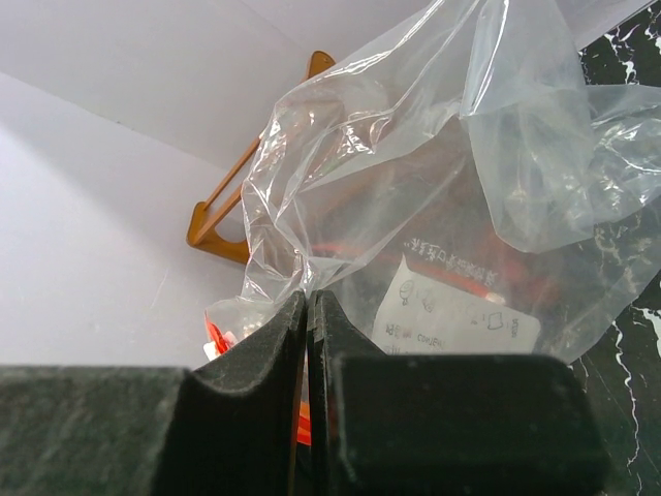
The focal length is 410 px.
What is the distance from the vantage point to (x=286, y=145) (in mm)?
139

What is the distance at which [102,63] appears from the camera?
0.727 metres

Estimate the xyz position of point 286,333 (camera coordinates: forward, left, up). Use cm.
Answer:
(10.1, 1.1, -2.0)

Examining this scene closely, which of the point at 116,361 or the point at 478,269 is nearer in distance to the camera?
the point at 478,269

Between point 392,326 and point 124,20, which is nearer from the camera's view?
point 392,326

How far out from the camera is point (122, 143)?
85.8 centimetres

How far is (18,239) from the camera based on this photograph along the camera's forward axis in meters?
0.715

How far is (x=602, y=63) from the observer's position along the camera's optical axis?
0.515 metres

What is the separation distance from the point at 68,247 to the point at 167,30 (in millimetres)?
431

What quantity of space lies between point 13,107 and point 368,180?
2.956 ft

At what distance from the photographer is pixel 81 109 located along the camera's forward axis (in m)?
0.829

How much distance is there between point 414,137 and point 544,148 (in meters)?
0.057

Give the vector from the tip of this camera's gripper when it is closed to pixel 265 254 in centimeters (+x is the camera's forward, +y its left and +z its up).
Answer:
(-2.0, 1.3, 1.6)

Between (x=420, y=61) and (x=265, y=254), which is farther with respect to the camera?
(x=420, y=61)

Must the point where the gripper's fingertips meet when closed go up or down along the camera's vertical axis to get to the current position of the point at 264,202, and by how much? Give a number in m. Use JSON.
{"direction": "up", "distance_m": 0.033}

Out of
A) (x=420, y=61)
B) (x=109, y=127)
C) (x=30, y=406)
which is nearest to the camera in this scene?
(x=30, y=406)

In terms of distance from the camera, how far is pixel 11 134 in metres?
0.745

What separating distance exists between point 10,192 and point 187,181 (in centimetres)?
32.3

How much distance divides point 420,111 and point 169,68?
72.2cm

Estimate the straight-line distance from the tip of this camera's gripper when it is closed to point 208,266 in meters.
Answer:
0.793

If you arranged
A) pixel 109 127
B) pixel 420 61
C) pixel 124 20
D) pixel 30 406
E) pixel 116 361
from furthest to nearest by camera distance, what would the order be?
pixel 109 127
pixel 116 361
pixel 124 20
pixel 420 61
pixel 30 406

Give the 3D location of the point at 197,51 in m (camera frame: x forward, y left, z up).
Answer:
(0.689, 0.228, 0.343)

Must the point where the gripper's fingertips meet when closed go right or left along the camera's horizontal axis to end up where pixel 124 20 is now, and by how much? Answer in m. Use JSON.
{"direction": "left", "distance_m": 0.326}

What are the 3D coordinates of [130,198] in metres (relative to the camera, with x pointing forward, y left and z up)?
(0.841, 0.417, 0.110)

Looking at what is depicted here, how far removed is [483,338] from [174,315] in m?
0.788

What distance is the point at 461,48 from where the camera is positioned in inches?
6.00

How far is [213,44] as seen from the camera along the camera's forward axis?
675mm
